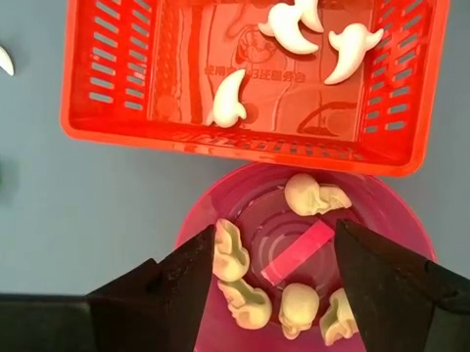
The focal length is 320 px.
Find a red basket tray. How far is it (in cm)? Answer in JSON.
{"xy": [155, 50], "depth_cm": 18.6}
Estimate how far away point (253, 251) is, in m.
0.19
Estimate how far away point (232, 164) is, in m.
0.19
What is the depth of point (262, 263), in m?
0.18
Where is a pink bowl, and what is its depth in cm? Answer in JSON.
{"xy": [245, 199], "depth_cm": 18.3}
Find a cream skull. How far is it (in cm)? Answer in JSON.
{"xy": [301, 298], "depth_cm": 17.1}
